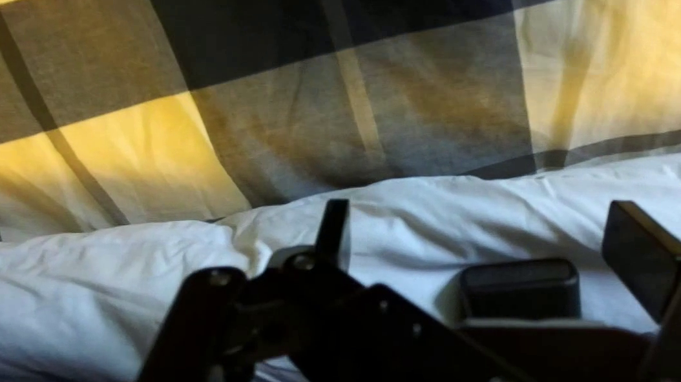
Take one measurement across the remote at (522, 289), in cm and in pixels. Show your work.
Physical span ≈ 5.2 cm
Opposite edges: (459, 292), (579, 288)
Span in pixels = sqrt((579 - 459)^2 + (292 - 288)^2) = 120 px
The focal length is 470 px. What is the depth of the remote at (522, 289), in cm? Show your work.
Depth = focal length * physical span / span in pixels = 470 * 5.2 / 120 = 20.4 cm
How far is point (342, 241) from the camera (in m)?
0.130
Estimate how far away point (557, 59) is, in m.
0.217
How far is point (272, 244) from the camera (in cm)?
22.5
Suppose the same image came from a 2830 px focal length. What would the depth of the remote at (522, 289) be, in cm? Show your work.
Depth = focal length * physical span / span in pixels = 2830 * 5.2 / 120 = 122.6 cm
